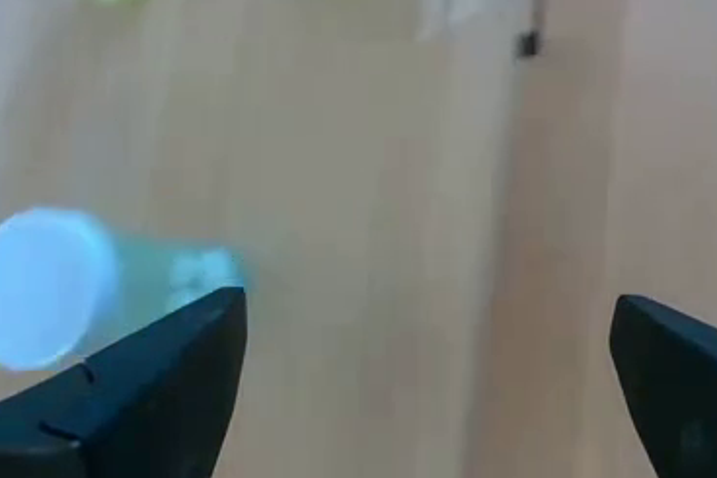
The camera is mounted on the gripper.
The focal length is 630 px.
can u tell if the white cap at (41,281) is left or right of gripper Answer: Left, as far as I can tell.
